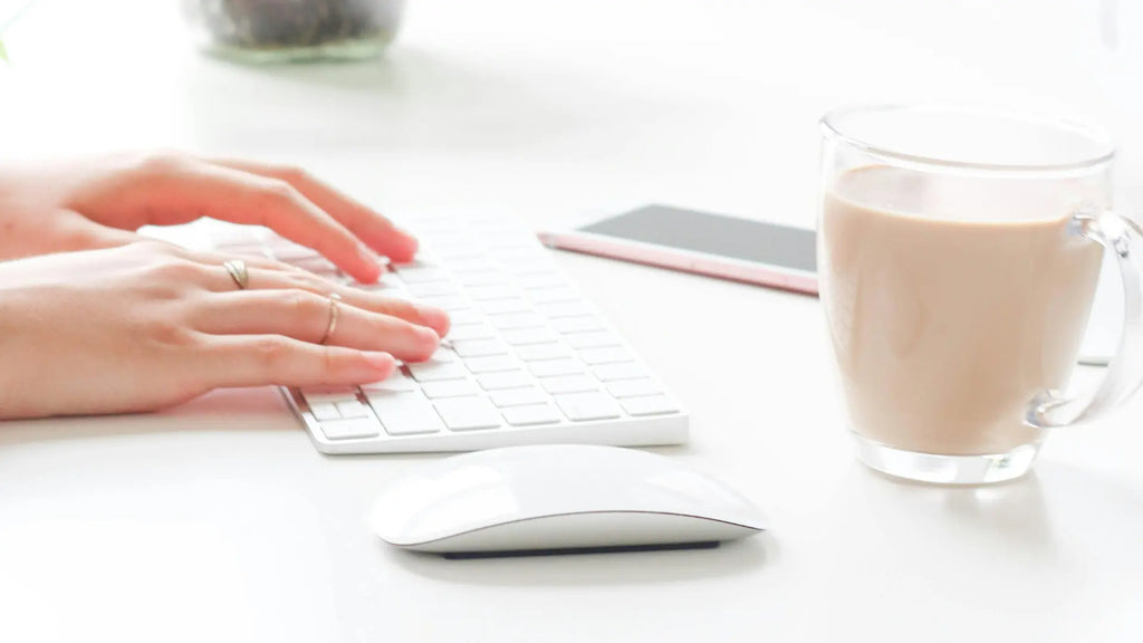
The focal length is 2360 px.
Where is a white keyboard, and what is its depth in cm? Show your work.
Position in the image: (486, 355)
Edges: (215, 245), (684, 413)
Size in the image = sqrt((684 - 215)**2 + (413 - 245)**2) = 498 px
Real size ~ 16.8 cm
Depth = focal length * real size / size in the image = 2360 * 16.8 / 498 = 79.6 cm
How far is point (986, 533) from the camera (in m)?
0.703
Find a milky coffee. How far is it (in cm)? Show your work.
Position in the image: (952, 304)
Edges: (939, 452), (966, 175)
Size in the image = sqrt((966 - 939)**2 + (452 - 175)**2) = 278 px
Real size ~ 8.4 cm
Depth = focal length * real size / size in the image = 2360 * 8.4 / 278 = 71.3 cm
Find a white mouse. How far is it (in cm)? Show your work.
Position in the image: (562, 502)
Edges: (376, 502), (750, 502)
Size in the image = 750 - 376 = 374 px
Real size ~ 10.7 cm
Depth = focal length * real size / size in the image = 2360 * 10.7 / 374 = 67.5 cm
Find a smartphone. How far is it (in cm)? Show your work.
Position in the image: (702, 246)
Edges: (541, 232), (816, 260)
Size in the image = sqrt((816 - 541)**2 + (260 - 232)**2) = 276 px
Real size ~ 11.2 cm
Depth = focal length * real size / size in the image = 2360 * 11.2 / 276 = 95.8 cm
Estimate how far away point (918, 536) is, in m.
0.701
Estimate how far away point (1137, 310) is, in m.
0.691
